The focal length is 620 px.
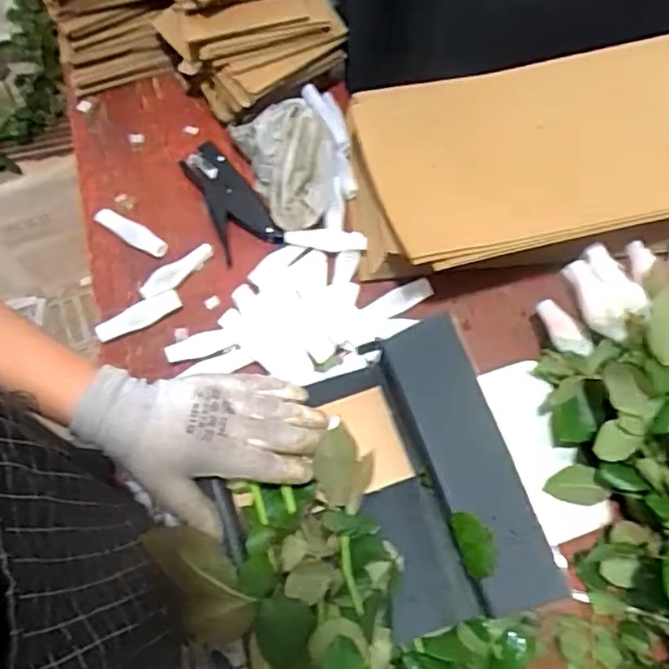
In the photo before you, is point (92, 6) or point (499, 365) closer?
point (499, 365)

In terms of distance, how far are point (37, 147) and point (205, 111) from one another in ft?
4.145

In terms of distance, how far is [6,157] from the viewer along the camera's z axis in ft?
5.800

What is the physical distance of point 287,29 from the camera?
69.9 centimetres

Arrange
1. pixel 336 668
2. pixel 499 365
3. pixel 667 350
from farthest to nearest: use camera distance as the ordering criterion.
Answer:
pixel 499 365
pixel 667 350
pixel 336 668

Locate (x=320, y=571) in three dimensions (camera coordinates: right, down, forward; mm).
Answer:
(-10, 168, 436)

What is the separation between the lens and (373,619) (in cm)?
42.7

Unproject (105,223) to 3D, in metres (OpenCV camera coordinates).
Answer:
(-0.267, -0.129, 0.719)

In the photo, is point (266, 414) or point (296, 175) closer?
point (266, 414)

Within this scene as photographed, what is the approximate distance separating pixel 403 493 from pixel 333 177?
397 millimetres

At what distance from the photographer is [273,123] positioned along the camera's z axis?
705 millimetres

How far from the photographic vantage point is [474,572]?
419 millimetres

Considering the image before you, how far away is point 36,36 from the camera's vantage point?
1994mm

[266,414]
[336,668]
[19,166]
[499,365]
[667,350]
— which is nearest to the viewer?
[336,668]

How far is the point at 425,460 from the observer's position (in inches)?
18.21

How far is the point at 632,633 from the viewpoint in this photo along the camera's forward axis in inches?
22.47

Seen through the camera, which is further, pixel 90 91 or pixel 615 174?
pixel 90 91

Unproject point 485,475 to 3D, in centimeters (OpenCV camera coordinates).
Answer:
(10.5, 9.8, 42.9)

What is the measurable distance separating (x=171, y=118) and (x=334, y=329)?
37.1 cm

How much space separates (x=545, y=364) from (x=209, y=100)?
51.7 centimetres

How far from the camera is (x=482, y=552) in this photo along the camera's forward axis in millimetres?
406

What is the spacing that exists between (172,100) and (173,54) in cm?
5.5

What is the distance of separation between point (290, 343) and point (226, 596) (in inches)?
11.65
